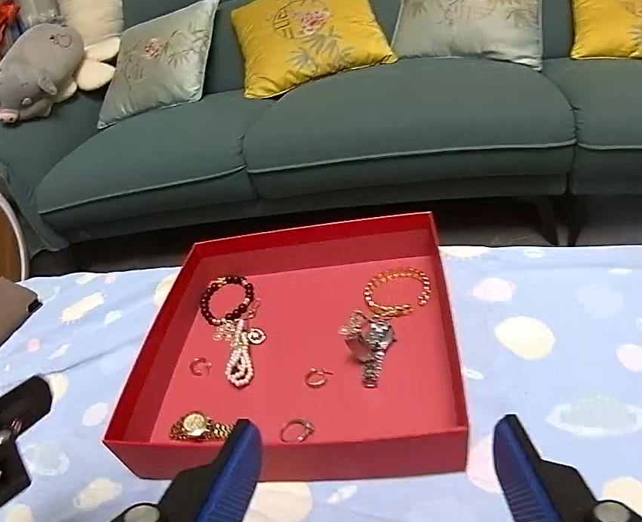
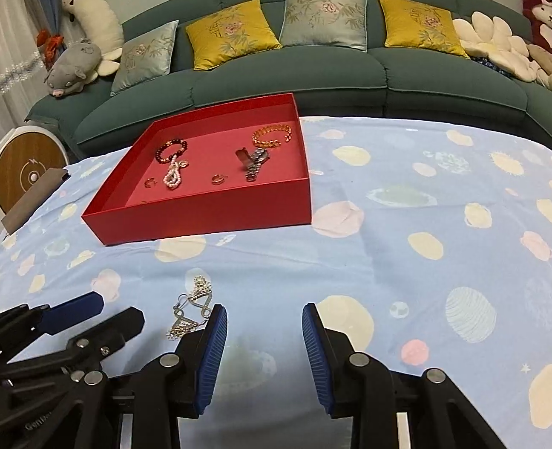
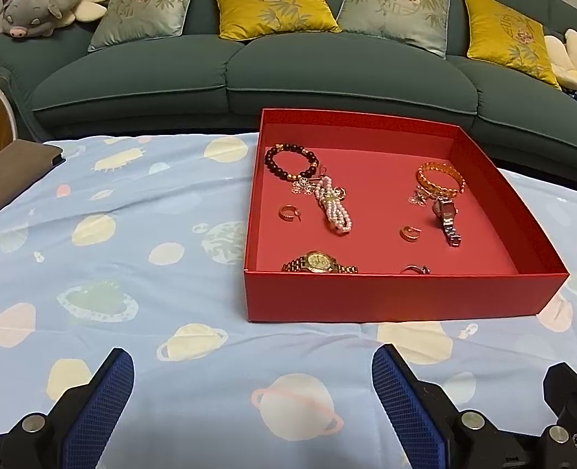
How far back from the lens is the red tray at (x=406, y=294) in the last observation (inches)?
7.7
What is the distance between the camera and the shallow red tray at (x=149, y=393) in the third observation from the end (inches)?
13.4
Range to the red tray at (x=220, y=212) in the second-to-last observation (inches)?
8.9
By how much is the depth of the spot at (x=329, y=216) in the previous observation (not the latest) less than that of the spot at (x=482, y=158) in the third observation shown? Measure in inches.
3.1
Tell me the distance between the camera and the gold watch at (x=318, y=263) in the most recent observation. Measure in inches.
9.3
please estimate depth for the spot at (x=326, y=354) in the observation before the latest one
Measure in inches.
3.3
